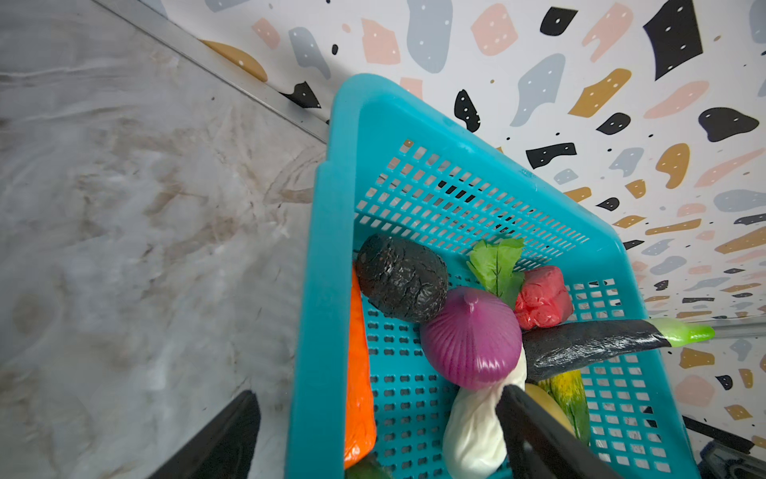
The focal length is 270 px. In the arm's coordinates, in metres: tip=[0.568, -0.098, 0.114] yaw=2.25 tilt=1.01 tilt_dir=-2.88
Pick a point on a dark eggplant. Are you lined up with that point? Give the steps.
Dark eggplant: pixel (400, 270)
Spot straight below the gripper: (288, 396)
Offset right in the picture ≈ 0.046 m
Offset up in the picture ≈ 0.070 m
Picture right, in the arm's axes = (cos(yaw), sin(yaw)) = (cos(2.25), sin(2.25)) = (-0.628, 0.778)
Picture up, in the arm's axes = (-sin(yaw), cos(yaw)) = (-0.778, -0.628)
Move = offset right · picture right + offset up · picture up = 0.046 · (-0.628, 0.778) + 0.070 · (-0.778, -0.628) = (-0.083, -0.008) m
Target = tip + move = (0.568, -0.098) + (-0.083, -0.008) = (0.485, -0.106) m
Distance to move = √((-0.083)² + (-0.008)²) = 0.083 m
Lined up (within 0.02 m)? 0.083 ≥ 0.02, so no
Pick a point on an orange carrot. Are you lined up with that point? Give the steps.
Orange carrot: pixel (360, 414)
Spot straight below the gripper: (288, 396)
Offset right in the picture ≈ 0.027 m
Offset up in the picture ≈ -0.008 m
Picture right, in the arm's axes = (cos(yaw), sin(yaw)) = (cos(2.25), sin(2.25)) = (-0.628, 0.778)
Picture up, in the arm's axes = (-sin(yaw), cos(yaw)) = (-0.778, -0.628)
Move = offset right · picture right + offset up · picture up = 0.027 · (-0.628, 0.778) + (-0.008) · (-0.778, -0.628) = (-0.011, 0.026) m
Target = tip + move = (0.568, -0.098) + (-0.011, 0.026) = (0.557, -0.072) m
Distance to move = √((-0.011)² + 0.026²) = 0.028 m
Lined up (within 0.02 m)? 0.028 ≥ 0.02, so no
